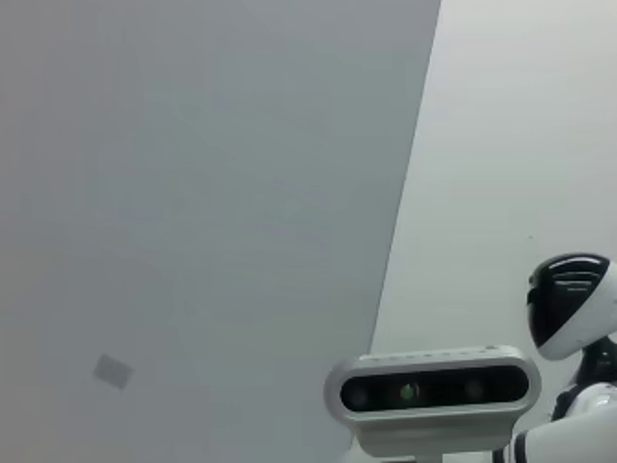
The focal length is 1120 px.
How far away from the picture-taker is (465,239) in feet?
8.842

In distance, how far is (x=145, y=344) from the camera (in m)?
0.897

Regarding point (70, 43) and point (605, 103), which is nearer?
point (70, 43)

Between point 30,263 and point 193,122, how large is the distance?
0.594 ft

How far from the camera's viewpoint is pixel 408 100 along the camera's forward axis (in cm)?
94.0

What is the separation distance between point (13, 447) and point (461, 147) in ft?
6.504

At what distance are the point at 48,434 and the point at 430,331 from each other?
6.082 ft

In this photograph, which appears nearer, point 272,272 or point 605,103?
point 272,272

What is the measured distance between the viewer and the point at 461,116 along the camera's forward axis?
2753 millimetres

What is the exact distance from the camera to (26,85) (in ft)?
3.128

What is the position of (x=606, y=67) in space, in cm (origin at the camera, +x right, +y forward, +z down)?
(69.2, 274.8, -38.1)

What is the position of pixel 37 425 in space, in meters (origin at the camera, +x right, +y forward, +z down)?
(-0.220, 0.888, 0.158)

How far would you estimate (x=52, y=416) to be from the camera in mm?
889

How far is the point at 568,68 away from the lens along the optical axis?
275.5 centimetres

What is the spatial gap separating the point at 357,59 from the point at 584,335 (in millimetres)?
1242

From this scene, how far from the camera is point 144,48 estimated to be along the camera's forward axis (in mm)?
955

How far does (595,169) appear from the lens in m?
2.693

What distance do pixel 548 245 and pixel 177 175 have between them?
186.5 cm

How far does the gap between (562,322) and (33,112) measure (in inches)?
53.55

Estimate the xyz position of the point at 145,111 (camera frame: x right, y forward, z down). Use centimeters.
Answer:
(-13.7, 94.2, -10.2)
